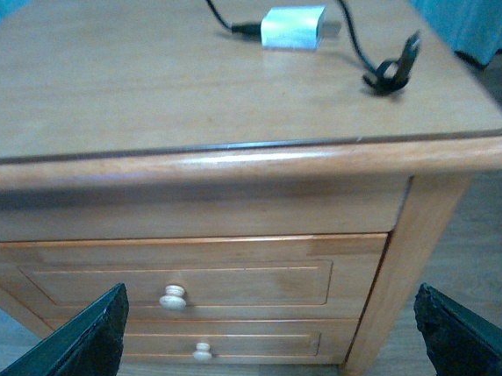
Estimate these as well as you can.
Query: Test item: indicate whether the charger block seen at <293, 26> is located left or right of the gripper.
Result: Right
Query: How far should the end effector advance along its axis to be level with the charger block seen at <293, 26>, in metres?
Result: 0.245 m
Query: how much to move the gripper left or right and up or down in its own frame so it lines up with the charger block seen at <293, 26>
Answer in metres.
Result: Right 0.037 m, up 0.061 m
